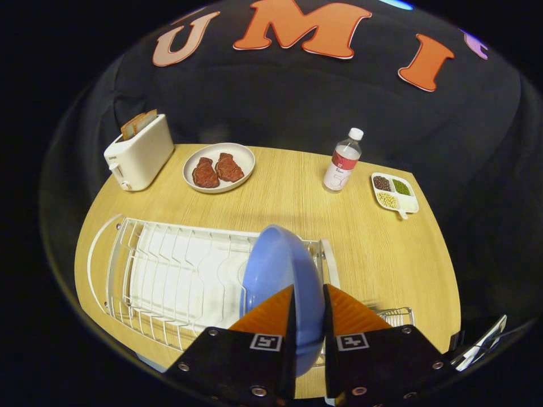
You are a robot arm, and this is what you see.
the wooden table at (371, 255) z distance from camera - 338 millimetres
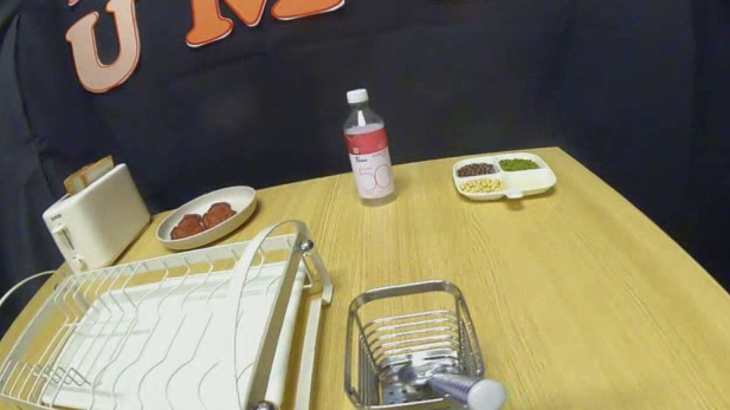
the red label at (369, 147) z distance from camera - 523 millimetres
